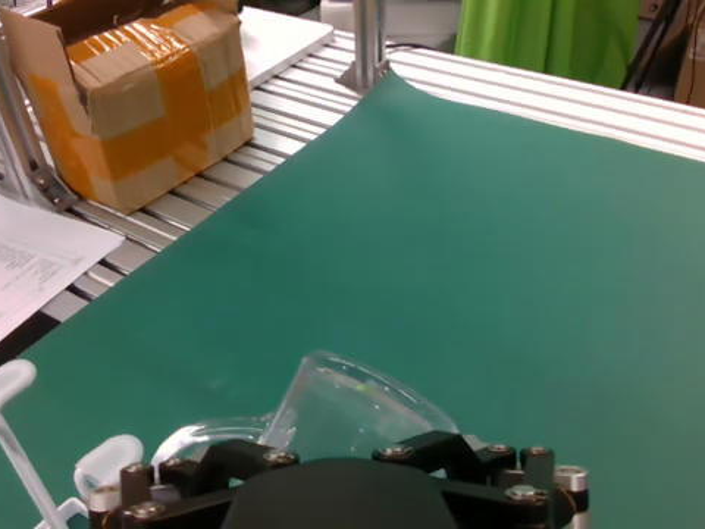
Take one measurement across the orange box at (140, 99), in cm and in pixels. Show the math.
Actual span ≈ 22.0 cm
Edge pixels: (37, 114), (247, 85)
Span in the image = √((247 - 37)² + (114 - 85)²) = 212 px
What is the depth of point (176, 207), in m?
0.692
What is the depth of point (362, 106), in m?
0.834
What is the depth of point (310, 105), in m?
0.852
